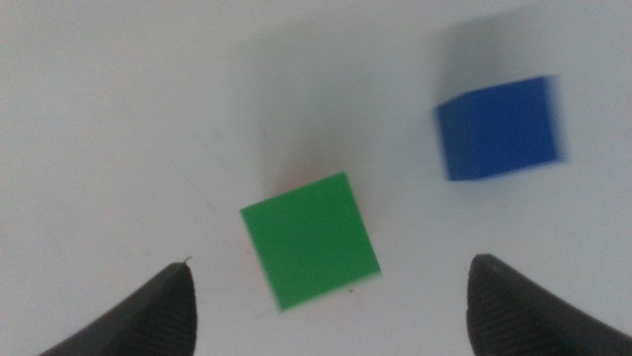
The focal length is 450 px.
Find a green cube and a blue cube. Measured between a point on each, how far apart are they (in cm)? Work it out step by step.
Green cube: pixel (306, 226), depth ≈ 20.3 cm
Blue cube: pixel (497, 127), depth ≈ 25.2 cm
Gap in the image plane ≈ 11.7 cm
Depth gap = 25.2 − 20.3 = 4.9 cm
Total distance = √(gap in the image plane² + depth gap²) = √(11.7² + 4.9²) = 12.7 cm
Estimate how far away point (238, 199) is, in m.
0.297
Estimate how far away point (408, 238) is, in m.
0.300
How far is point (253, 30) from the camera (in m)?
0.294
